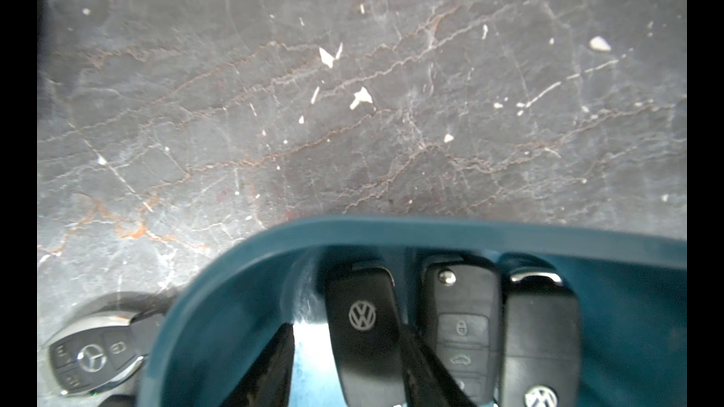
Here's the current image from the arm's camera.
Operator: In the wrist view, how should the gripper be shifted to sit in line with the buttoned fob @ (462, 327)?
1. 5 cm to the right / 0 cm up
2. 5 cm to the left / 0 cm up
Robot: 1
